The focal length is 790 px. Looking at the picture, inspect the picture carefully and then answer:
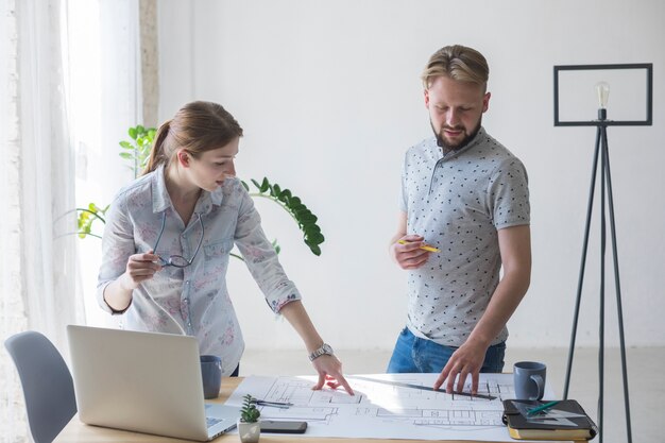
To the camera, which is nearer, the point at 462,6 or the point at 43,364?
the point at 43,364

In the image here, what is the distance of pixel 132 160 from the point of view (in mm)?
4688

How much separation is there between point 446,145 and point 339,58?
3440mm

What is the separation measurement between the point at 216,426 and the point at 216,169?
26.7 inches

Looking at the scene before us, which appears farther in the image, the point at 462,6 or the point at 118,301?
the point at 462,6

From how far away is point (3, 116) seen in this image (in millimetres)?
3205

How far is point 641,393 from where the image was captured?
14.7 feet

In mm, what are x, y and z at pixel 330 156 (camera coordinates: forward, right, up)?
(5578, -11, 458)

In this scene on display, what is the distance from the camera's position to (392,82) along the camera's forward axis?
551 cm

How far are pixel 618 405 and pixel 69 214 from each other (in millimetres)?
3010

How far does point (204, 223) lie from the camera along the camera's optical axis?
7.23ft

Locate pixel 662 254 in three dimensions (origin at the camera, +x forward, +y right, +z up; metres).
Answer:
(5.47, 2.29, -0.23)

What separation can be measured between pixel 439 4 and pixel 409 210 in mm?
3466

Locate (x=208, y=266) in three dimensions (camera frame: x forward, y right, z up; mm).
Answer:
(2205, -346, -125)

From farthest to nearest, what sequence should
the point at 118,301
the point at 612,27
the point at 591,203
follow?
the point at 612,27, the point at 591,203, the point at 118,301

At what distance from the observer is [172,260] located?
7.11ft

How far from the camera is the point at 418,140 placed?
551 cm

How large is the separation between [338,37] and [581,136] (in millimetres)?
1818

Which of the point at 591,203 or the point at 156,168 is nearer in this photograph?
the point at 156,168

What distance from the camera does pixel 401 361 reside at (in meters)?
2.35

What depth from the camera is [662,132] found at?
5.43 meters

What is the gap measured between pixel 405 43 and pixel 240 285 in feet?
6.82

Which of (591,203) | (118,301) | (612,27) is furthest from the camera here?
(612,27)
